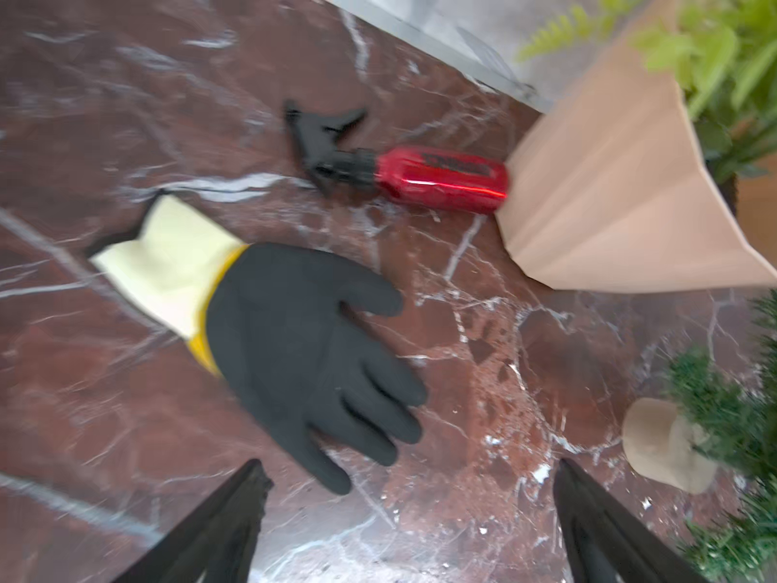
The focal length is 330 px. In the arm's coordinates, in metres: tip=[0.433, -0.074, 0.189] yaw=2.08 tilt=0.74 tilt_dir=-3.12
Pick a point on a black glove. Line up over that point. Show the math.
Black glove: pixel (309, 373)
Going straight down, the gripper lands at: (326, 403)
Offset right in the picture ≈ -0.012 m
Offset up in the picture ≈ 0.019 m
Picture right, in the arm's axes = (cos(yaw), sin(yaw)) = (cos(2.08), sin(2.08)) = (-0.487, 0.873)
Picture up, in the arm's axes = (-sin(yaw), cos(yaw)) = (-0.873, -0.487)
Move = offset right · picture right + offset up · picture up = -0.012 · (-0.487, 0.873) + 0.019 · (-0.873, -0.487) = (-0.011, -0.020) m
Target = tip + move = (0.433, -0.074) + (-0.011, -0.020) = (0.422, -0.094) m
Length of the move = √((-0.011)² + (-0.020)²) = 0.023 m
Lined up to begin with (within 0.02 m)? 0.023 ≥ 0.02, so no
